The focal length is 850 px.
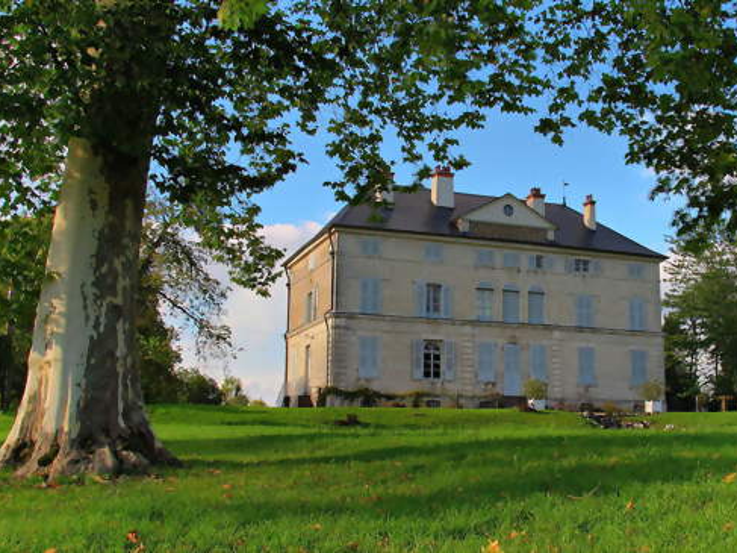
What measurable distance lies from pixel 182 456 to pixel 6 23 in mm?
5839

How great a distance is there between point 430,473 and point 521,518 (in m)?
2.37

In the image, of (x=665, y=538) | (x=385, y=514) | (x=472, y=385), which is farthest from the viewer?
(x=472, y=385)

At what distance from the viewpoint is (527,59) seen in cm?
980

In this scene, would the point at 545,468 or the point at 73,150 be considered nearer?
the point at 545,468

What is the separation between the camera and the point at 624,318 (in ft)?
135

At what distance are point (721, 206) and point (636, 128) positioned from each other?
4.68 feet

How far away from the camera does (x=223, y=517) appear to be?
6.04m

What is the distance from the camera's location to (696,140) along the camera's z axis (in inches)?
371

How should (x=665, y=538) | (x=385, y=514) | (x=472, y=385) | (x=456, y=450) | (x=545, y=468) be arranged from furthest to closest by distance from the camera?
(x=472, y=385), (x=456, y=450), (x=545, y=468), (x=385, y=514), (x=665, y=538)

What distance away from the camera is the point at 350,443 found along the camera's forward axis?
466 inches

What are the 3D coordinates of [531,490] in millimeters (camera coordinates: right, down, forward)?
(1325, 1730, 6797)

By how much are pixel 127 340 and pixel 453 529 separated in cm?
590

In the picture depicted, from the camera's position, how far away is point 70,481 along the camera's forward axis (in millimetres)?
8884

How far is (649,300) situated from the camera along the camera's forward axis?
41820 mm

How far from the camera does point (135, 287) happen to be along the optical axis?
10460mm

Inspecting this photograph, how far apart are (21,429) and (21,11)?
4674 millimetres

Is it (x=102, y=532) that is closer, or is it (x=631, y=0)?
(x=102, y=532)

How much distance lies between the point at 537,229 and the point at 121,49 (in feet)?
112

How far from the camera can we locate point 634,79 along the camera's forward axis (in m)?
9.80

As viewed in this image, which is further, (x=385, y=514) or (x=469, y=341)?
(x=469, y=341)

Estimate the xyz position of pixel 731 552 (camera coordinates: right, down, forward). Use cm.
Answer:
(202, 153, 460)

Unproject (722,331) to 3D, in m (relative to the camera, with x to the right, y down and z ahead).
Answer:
(19.76, 3.04, 46.24)
